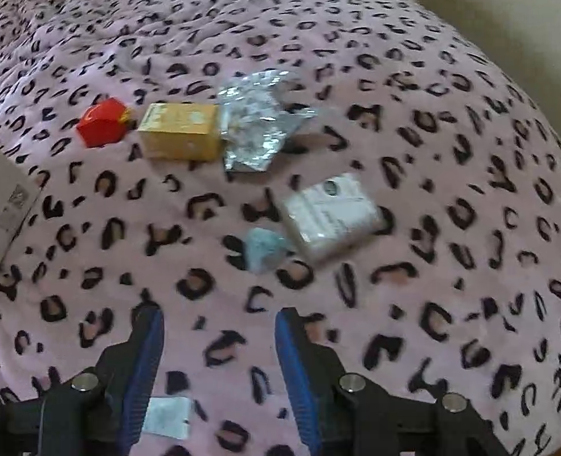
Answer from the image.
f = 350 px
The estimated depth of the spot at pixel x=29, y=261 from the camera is 0.324 meters.
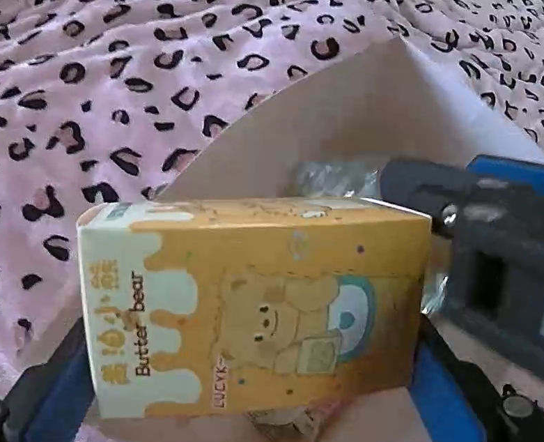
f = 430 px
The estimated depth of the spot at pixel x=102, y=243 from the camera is 0.078 meters.
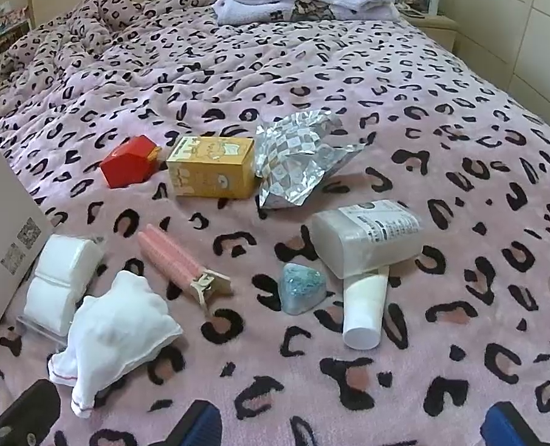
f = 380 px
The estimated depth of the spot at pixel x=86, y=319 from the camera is 0.256 meters.
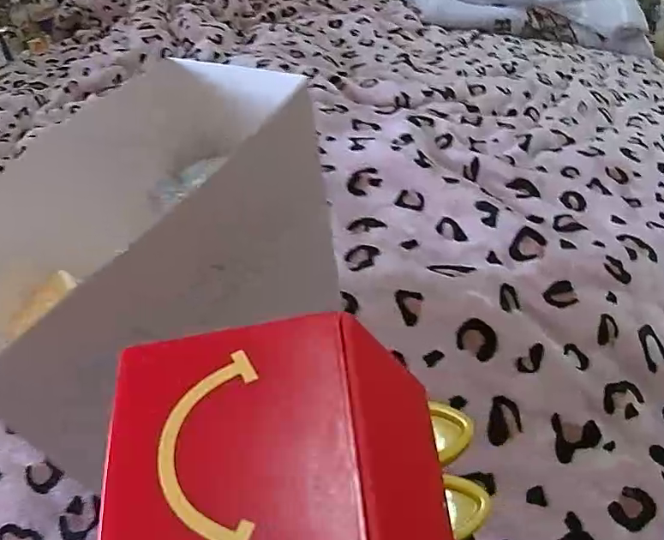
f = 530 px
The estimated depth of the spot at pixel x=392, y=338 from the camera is 0.372 meters.
